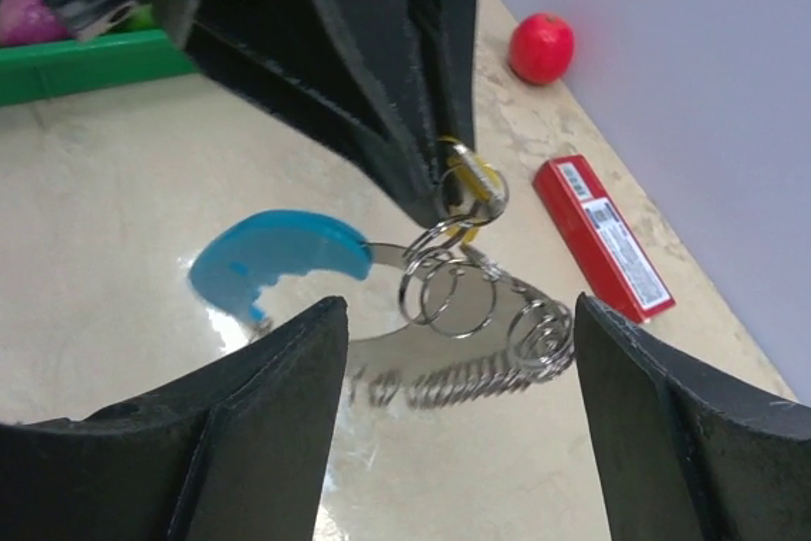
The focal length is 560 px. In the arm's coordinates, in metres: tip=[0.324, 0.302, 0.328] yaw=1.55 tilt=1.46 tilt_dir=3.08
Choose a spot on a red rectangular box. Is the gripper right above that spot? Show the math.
Red rectangular box: at (615, 266)
Spot straight below the gripper: (431, 341)
Gap right in the image ≈ 0.252 m
Gap up in the image ≈ 0.204 m
Image right, in the arm's axes = (cos(yaw), sin(yaw)) = (cos(1.55), sin(1.55)) = (0.021, 1.000)
Image up, in the arm's axes = (-sin(yaw), cos(yaw)) = (-1.000, 0.021)
Move = gap right × image right + gap up × image up = 0.252 × (0.021, 1.000) + 0.204 × (-1.000, 0.021) = (-0.199, 0.256) m
Goal = tip + move = (0.324, 0.302) + (-0.199, 0.256) = (0.125, 0.558) m
Length of the move = √((-0.199)² + 0.256²) = 0.324 m
Lined up (within 0.02 m)? 0.324 ≥ 0.02, so no
